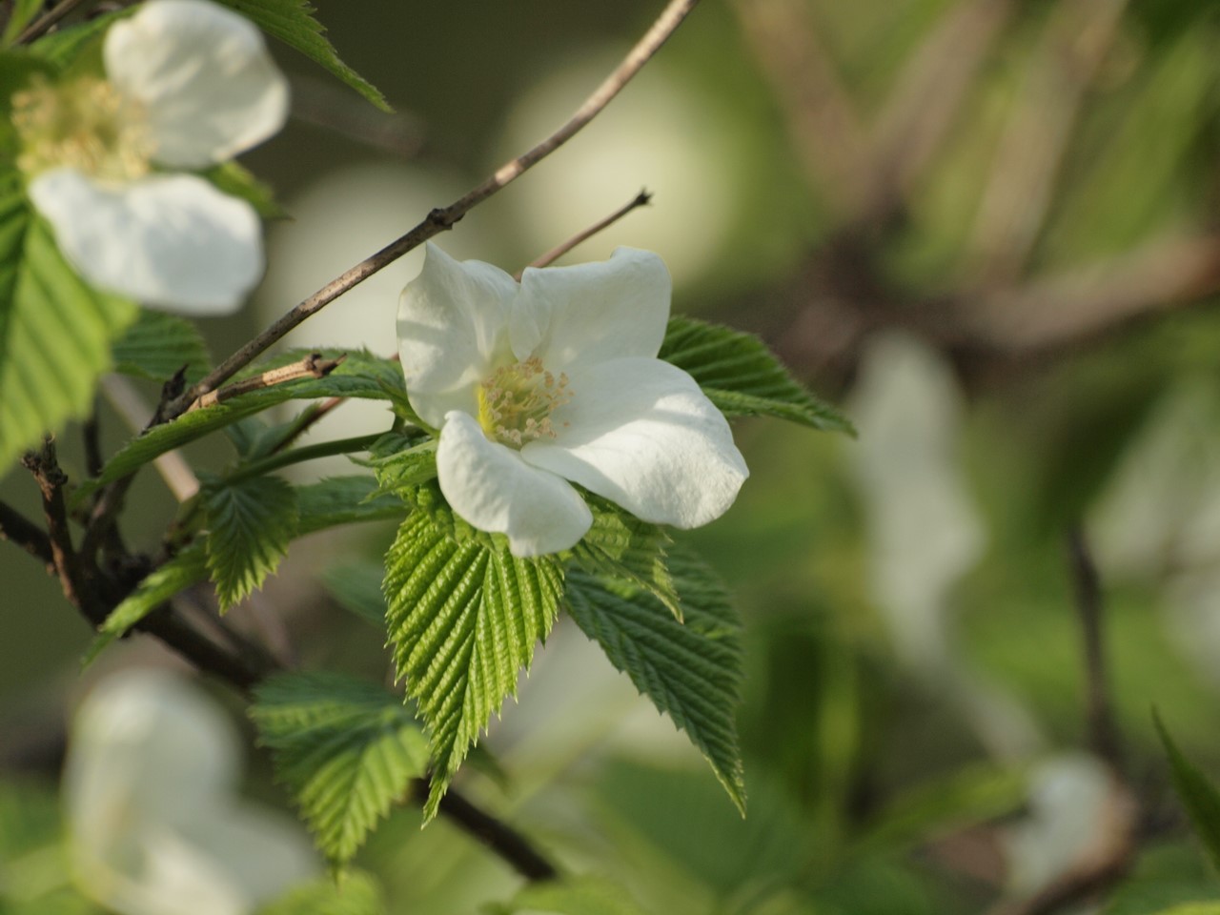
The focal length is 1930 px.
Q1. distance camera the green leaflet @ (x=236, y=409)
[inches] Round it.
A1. Approximately 9 in.

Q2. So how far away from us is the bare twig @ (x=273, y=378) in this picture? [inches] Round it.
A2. Approximately 8 in.

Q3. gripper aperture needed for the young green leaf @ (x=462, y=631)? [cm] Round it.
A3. Approximately 2 cm.

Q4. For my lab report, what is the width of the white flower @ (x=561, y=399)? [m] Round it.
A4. Approximately 0.04 m.

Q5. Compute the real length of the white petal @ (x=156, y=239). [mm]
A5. Approximately 25 mm.

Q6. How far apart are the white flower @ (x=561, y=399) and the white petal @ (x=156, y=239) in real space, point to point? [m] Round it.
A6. Approximately 0.05 m.

